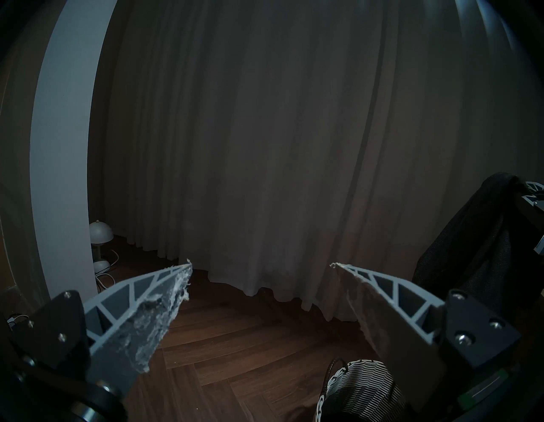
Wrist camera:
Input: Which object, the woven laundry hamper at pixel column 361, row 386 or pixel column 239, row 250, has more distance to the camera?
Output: Pixel column 239, row 250
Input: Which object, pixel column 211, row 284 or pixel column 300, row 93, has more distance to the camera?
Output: Pixel column 211, row 284
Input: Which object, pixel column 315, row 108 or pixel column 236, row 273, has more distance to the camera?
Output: Pixel column 236, row 273
